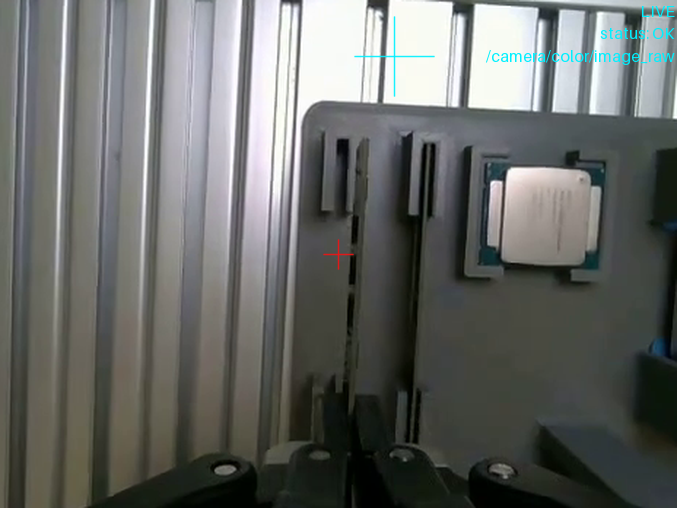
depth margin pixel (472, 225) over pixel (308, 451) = 13.9 cm
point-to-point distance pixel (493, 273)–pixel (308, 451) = 16.2 cm
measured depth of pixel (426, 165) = 23.3 cm
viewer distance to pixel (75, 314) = 26.1 cm
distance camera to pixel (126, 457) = 26.7 cm
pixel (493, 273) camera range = 25.6 cm
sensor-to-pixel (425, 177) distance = 23.5 cm
